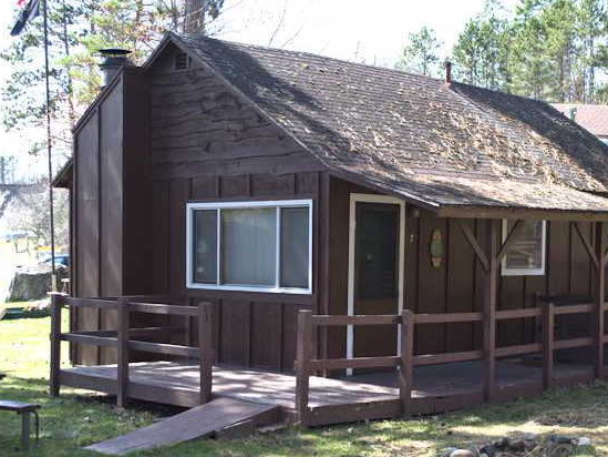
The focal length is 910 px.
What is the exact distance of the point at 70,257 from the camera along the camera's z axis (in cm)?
1387

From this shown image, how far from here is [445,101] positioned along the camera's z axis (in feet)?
48.7

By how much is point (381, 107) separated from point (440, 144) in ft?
3.56

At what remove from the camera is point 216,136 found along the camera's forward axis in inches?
475

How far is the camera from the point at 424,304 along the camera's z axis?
1193 cm

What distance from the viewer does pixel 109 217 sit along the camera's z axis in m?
13.0

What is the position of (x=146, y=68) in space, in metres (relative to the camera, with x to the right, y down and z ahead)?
(-2.19, -2.23, 12.89)

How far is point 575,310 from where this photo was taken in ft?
37.5

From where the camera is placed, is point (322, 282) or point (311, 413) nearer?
point (311, 413)

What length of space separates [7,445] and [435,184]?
211 inches

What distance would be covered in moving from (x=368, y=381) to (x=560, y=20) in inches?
1715

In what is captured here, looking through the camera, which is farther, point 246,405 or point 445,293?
point 445,293

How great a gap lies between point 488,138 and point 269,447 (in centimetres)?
744

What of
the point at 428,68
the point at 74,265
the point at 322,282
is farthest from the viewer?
the point at 428,68

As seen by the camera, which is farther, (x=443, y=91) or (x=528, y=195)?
(x=443, y=91)

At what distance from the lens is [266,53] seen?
13244 mm

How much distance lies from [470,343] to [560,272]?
229 cm

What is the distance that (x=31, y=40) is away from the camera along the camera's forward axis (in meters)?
34.6

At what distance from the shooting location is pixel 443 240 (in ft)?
39.7

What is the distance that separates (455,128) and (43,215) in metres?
43.6

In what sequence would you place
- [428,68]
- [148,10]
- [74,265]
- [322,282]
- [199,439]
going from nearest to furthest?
[199,439] → [322,282] → [74,265] → [148,10] → [428,68]

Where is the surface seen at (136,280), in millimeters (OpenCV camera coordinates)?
(-2298, 710, 12695)

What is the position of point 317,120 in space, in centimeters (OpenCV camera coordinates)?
(17, -137, 1163)
